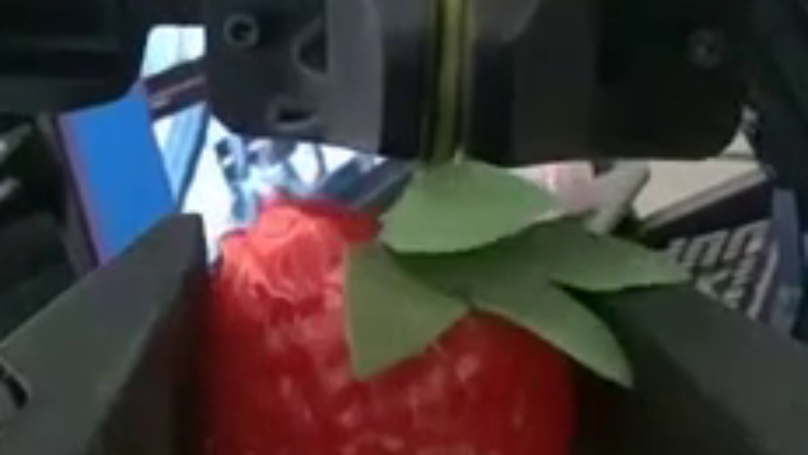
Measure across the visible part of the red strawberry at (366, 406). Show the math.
Actual size ~ 3.0 cm
Edges: (208, 392), (570, 424)
Size in the image = sqrt((570 - 208)**2 + (424 - 392)**2) = 363 px
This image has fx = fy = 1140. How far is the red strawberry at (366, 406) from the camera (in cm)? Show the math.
Distance = focal length * actual size / size in the image = 1140 * 3.0 / 363 = 9.4 cm
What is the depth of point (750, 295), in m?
0.852
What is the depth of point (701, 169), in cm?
117.1
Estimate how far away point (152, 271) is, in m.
0.092
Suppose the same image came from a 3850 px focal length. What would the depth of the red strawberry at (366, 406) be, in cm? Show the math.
Distance = focal length * actual size / size in the image = 3850 * 3.0 / 363 = 31.8 cm
